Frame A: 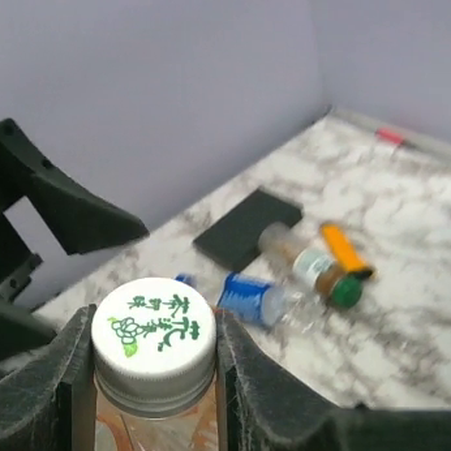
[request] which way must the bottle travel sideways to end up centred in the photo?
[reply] Left
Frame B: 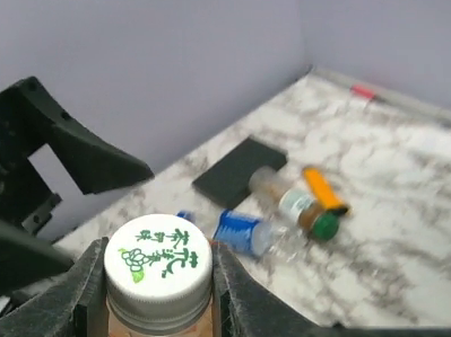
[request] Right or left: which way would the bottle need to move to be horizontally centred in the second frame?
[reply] Left
